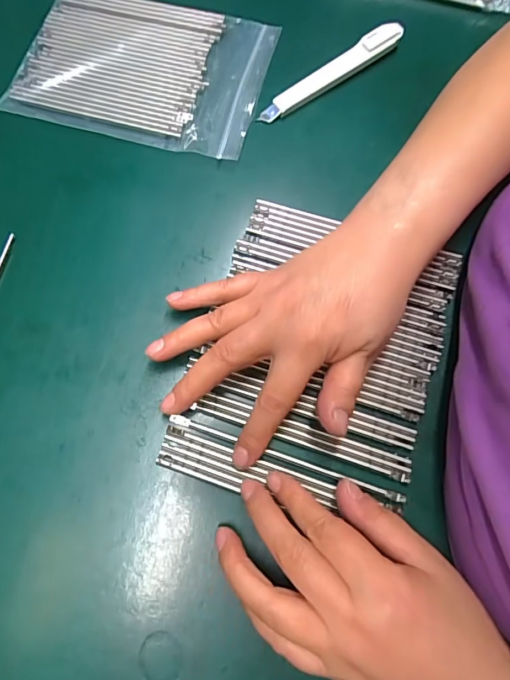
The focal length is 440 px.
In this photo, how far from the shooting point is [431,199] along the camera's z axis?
0.257 m

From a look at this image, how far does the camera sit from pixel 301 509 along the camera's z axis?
9.39 inches

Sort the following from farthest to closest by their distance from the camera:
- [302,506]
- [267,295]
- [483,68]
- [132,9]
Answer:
[132,9]
[483,68]
[267,295]
[302,506]

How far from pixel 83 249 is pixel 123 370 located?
0.317 ft

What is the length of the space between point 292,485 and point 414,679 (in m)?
0.095

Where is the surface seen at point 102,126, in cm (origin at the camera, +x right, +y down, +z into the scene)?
(-12.4, -17.0, 33.6)

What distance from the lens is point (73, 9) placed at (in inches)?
14.46

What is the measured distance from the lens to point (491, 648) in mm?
217

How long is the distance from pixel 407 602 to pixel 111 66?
1.372 feet

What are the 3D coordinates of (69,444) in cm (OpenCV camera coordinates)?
(-11.8, 6.6, 26.2)

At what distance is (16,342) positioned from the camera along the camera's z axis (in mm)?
275

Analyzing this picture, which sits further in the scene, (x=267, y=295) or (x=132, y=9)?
(x=132, y=9)

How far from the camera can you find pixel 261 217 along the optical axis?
1.053 feet

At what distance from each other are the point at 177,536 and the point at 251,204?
0.228 metres

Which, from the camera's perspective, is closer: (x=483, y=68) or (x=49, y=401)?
(x=49, y=401)

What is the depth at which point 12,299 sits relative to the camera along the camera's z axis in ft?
0.937

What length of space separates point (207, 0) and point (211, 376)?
1.681 feet

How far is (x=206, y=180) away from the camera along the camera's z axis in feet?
1.071

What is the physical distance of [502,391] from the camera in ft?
0.763

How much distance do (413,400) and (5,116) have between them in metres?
0.369

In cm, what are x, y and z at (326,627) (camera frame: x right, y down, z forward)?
(3.0, 13.1, 20.8)

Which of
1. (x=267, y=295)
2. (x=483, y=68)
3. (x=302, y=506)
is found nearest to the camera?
(x=302, y=506)

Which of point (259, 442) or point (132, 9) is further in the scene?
point (132, 9)
